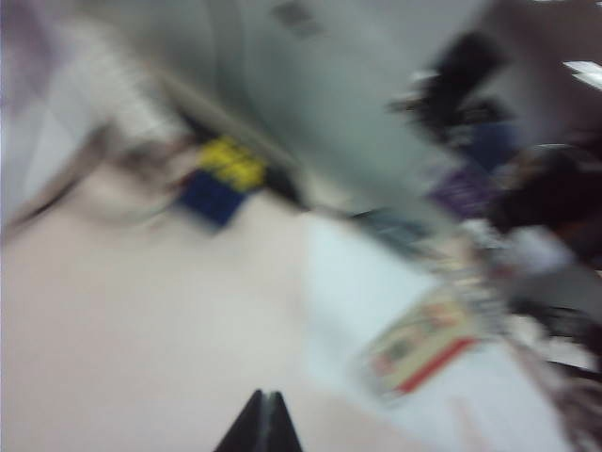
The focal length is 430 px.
Give a pixel on a pale table, and its distance along the optical axis in inches. If something is missing from the image, reply 'can't see it'.
(142,319), 11.8 in

